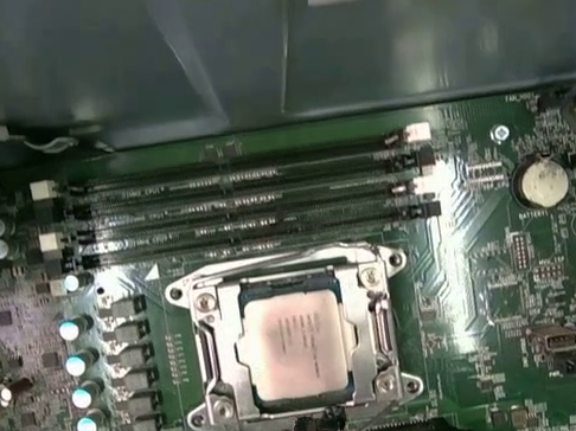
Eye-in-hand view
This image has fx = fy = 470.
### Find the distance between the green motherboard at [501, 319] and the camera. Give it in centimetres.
~20.6cm

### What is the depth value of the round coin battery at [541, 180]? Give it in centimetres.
~19.7cm

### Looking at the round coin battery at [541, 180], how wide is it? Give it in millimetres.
~23mm

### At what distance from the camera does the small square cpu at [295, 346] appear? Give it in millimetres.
~196mm

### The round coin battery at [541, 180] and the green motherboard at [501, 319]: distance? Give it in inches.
~2.4in

